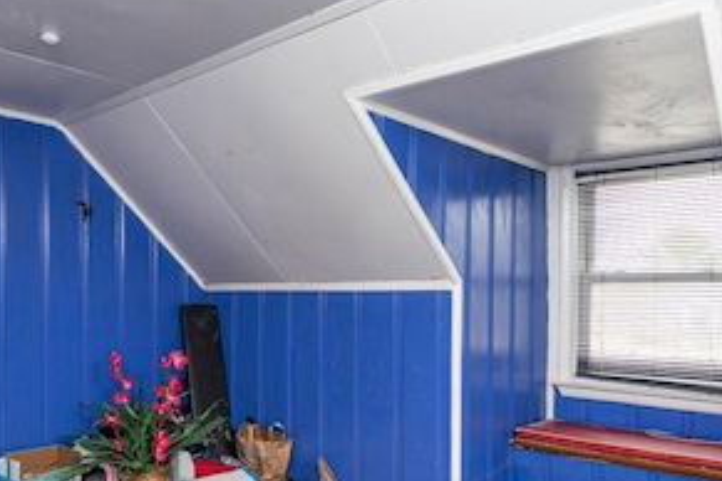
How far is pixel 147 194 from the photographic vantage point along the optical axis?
12.7ft

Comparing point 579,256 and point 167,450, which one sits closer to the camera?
point 167,450

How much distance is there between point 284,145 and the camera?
10.5 ft

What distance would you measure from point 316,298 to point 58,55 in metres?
1.84

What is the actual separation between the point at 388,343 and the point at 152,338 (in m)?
1.49

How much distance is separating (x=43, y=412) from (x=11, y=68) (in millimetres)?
1775

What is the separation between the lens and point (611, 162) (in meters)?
4.14

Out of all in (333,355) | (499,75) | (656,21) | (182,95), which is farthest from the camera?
(333,355)

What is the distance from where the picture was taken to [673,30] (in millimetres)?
2303

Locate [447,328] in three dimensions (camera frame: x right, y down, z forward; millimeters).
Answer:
(393, 440, 3366)

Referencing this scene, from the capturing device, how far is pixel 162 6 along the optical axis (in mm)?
2423

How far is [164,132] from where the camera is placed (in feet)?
11.3

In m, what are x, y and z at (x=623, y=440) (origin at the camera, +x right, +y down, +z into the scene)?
(1.31, 1.04, 3.66)

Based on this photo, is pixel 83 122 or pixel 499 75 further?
pixel 83 122

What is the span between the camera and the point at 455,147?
3.51 metres

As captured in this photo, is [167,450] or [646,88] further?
[167,450]

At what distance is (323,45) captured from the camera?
2708 millimetres

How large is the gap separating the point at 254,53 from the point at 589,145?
5.97 feet

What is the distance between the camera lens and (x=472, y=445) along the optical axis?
133 inches

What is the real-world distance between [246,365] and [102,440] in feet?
3.45

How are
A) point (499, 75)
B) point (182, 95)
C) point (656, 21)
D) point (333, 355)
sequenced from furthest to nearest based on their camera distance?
1. point (333, 355)
2. point (182, 95)
3. point (499, 75)
4. point (656, 21)

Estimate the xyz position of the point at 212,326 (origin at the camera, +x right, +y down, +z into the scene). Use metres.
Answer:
(-0.97, 0.56, 4.28)

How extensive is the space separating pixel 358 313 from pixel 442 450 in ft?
2.77
